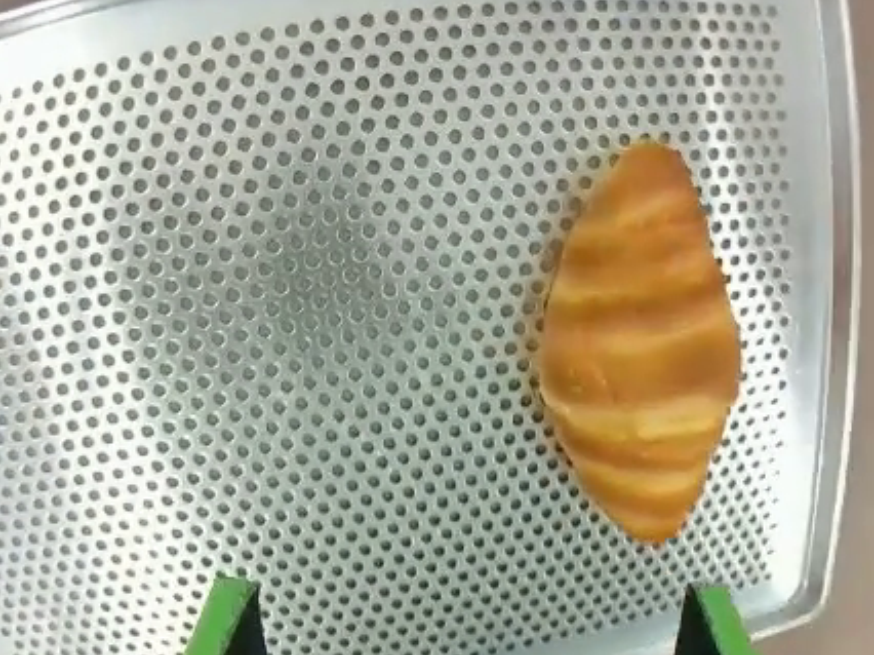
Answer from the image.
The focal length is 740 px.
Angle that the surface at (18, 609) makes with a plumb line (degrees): 89°
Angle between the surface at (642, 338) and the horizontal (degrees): 28°
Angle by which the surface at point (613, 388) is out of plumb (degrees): 54°
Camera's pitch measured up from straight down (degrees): 16°
